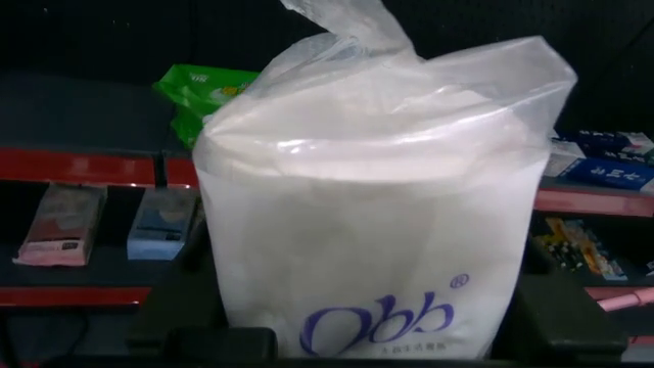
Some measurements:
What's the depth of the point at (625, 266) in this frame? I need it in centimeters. 102.4 cm
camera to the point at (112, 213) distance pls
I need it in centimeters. 80.6 cm
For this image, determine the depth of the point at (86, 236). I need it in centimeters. 72.9 cm
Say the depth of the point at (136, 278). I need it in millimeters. 736 mm
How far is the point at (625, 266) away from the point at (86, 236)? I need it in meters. 1.475 m
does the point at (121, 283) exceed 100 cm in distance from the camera nope
